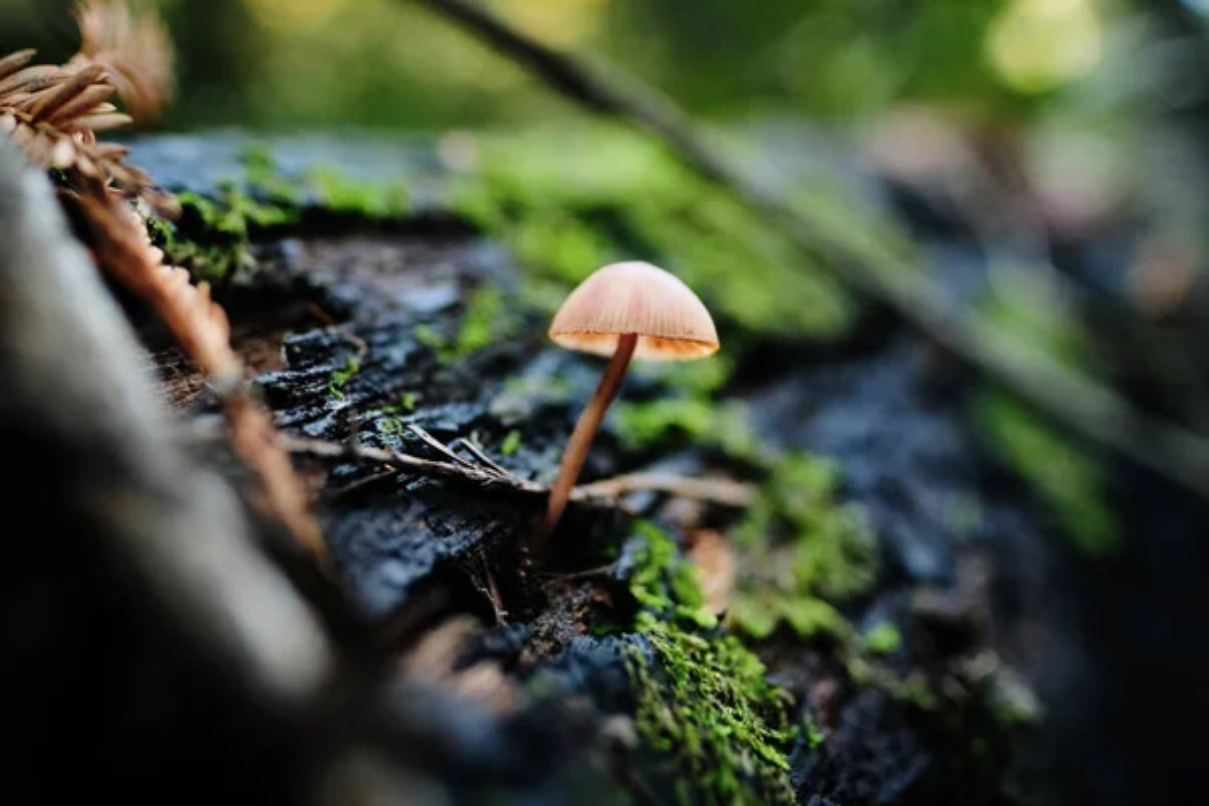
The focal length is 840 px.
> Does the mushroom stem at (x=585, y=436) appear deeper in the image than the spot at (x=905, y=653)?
no
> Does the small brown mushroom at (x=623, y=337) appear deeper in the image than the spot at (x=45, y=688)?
yes
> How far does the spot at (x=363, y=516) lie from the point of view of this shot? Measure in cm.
7.9
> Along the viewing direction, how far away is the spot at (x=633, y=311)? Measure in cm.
8.3
